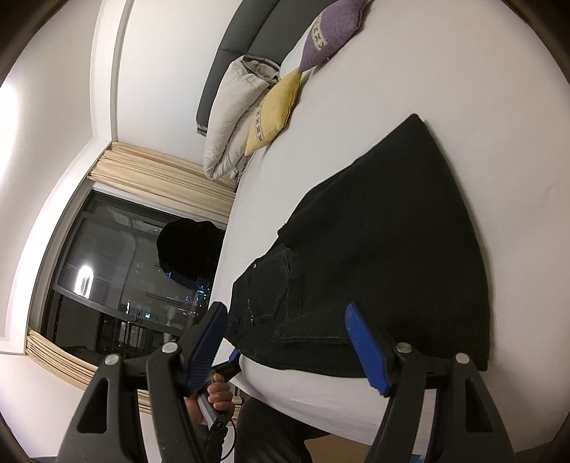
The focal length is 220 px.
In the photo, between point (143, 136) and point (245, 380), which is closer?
point (245, 380)

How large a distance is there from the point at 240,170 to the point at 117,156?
2.25m

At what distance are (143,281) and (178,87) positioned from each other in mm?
2518

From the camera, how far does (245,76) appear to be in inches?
47.42

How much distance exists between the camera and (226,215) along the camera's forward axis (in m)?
2.82

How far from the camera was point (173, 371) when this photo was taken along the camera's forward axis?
6.7 cm

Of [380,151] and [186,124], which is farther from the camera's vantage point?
[186,124]

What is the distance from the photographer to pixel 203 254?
216.0 cm

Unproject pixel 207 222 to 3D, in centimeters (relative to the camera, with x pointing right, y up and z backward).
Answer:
(-83.3, 30.4, -231.7)

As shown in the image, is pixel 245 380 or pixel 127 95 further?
pixel 127 95

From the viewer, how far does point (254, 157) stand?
155.1cm

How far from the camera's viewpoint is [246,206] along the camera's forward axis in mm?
1063

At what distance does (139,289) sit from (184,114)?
2359 millimetres

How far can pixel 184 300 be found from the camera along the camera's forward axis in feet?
8.94

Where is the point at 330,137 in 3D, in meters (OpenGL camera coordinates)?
(0.093, 0.226, -0.399)

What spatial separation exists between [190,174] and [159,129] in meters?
0.86

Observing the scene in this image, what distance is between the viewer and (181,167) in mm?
2820

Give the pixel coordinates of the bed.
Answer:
(499,107)
